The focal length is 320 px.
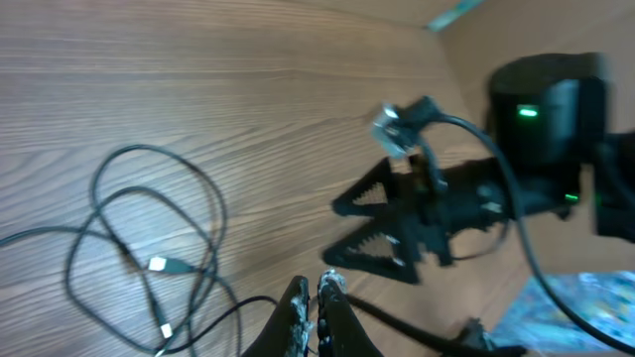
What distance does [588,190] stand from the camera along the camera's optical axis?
0.231 metres

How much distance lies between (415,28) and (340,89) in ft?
1.510

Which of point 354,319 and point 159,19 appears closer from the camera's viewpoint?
point 354,319

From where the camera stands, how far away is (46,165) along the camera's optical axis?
1.082 feet

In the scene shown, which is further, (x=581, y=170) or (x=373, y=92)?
(x=373, y=92)

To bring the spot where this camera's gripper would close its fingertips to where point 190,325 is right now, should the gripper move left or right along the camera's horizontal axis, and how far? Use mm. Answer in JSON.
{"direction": "left", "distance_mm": 146}

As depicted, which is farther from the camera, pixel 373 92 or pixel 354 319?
pixel 373 92

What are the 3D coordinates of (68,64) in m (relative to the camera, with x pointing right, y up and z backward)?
(-0.289, 0.132, -0.369)

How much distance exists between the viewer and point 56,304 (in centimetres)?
30.4

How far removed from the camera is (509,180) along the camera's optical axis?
24.7 cm

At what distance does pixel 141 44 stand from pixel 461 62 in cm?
90.6

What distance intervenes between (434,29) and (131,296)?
3.515 ft

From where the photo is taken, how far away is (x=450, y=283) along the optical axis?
689 mm

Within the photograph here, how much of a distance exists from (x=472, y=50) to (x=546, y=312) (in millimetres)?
830

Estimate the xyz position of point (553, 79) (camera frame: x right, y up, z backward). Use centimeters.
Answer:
(15.1, 6.4, -20.5)

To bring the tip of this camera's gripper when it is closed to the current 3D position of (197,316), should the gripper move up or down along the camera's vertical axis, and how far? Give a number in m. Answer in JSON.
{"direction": "down", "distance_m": 0.128}

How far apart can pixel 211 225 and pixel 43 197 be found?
0.570 feet

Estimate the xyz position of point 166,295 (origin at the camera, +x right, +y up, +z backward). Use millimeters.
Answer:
(-172, -131, -361)

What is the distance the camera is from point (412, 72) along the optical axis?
85.3cm

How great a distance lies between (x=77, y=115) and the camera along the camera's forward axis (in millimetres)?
360

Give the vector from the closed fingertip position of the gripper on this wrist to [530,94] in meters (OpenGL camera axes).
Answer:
(0.138, 0.088, -0.112)

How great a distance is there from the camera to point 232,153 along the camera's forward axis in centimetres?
46.4

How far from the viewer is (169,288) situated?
1.199ft

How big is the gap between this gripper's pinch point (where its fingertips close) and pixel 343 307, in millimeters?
24

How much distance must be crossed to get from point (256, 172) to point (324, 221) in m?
0.139

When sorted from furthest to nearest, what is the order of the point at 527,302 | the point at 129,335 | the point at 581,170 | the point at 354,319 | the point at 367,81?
the point at 527,302 → the point at 367,81 → the point at 129,335 → the point at 581,170 → the point at 354,319

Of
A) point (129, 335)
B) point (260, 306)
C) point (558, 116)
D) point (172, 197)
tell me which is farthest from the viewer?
point (260, 306)
